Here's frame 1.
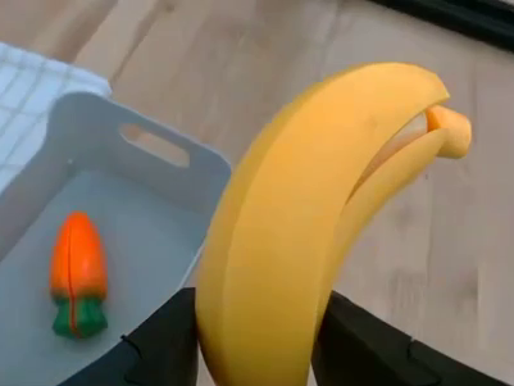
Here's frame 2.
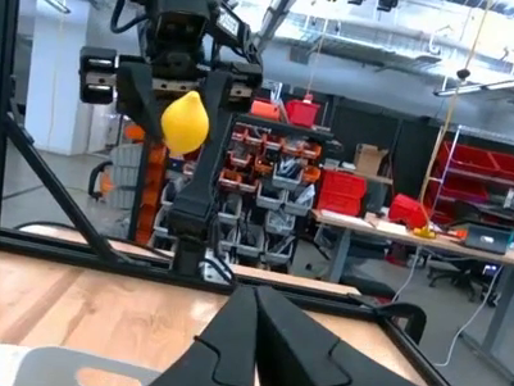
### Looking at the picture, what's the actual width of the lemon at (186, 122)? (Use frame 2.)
4.2 centimeters

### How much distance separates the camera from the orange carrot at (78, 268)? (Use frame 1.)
26.9 centimeters

